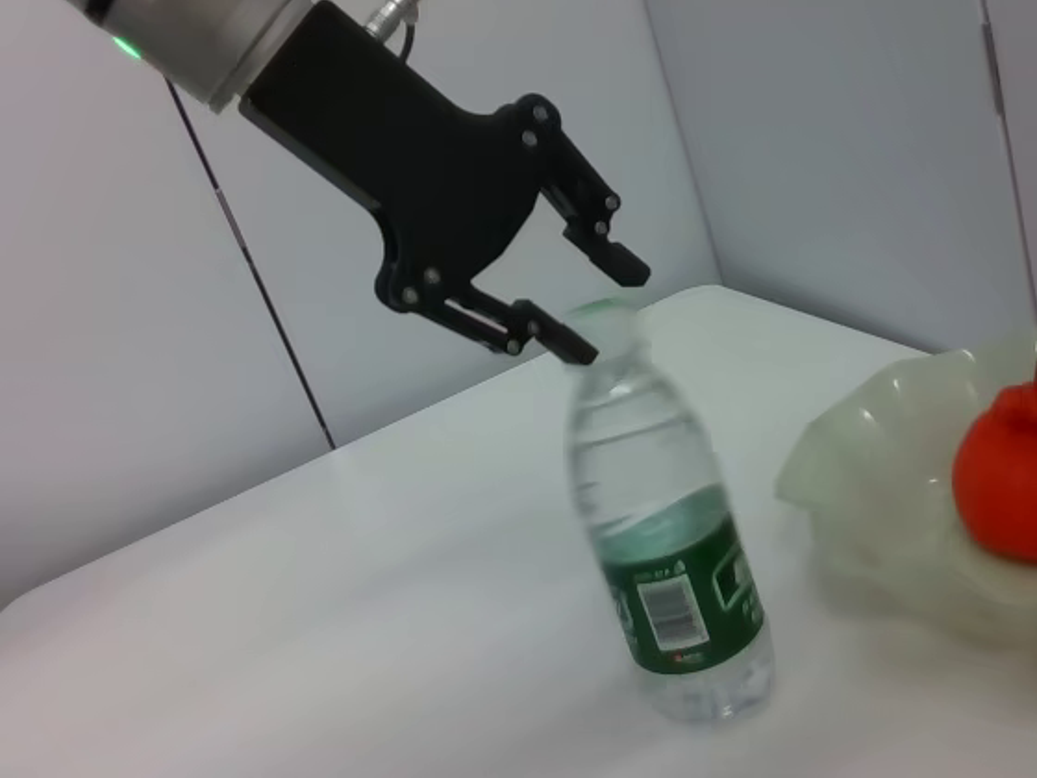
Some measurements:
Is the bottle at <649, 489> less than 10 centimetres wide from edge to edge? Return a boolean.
True
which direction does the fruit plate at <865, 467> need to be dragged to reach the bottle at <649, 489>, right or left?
Left
